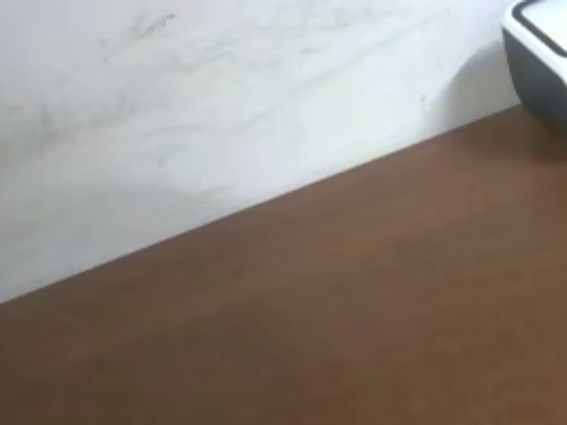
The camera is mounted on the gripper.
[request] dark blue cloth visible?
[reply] no
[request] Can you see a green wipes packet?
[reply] no
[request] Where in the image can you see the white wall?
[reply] (85, 43)
